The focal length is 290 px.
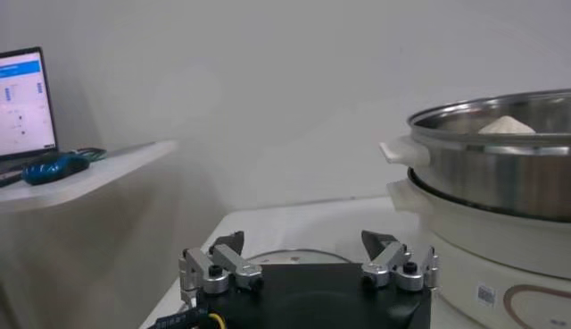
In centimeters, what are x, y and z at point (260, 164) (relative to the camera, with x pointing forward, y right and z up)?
(72.3, -7.0, 0.8)

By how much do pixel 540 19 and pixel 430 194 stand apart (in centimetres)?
52.1

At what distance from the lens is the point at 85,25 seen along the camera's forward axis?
0.68 meters

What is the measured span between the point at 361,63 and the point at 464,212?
0.43 meters

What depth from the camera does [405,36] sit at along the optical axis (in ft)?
1.98

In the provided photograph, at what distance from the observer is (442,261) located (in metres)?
0.34

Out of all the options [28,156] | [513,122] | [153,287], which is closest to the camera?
[513,122]

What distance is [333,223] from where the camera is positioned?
61.6cm

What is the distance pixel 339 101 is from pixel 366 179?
19.4cm

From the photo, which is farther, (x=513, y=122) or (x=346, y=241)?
(x=346, y=241)

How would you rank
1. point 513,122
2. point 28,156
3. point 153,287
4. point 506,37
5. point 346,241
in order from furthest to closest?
point 153,287 > point 28,156 > point 506,37 > point 346,241 > point 513,122

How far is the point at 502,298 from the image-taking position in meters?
0.28

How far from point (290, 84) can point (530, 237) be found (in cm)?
52.1

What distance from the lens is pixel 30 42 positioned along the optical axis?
27.94 inches

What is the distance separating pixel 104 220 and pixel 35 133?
281 mm

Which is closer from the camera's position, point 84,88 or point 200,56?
point 200,56

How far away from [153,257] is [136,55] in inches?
21.41

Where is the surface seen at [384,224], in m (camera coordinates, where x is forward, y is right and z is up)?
(0.575, 0.188, -0.113)

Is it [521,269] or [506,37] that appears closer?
[521,269]

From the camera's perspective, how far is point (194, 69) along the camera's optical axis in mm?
679

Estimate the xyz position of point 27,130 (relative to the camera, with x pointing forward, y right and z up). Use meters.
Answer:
(0.680, -0.613, 0.085)

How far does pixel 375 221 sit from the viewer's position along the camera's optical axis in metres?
0.60

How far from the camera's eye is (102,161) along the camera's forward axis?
21.03 inches
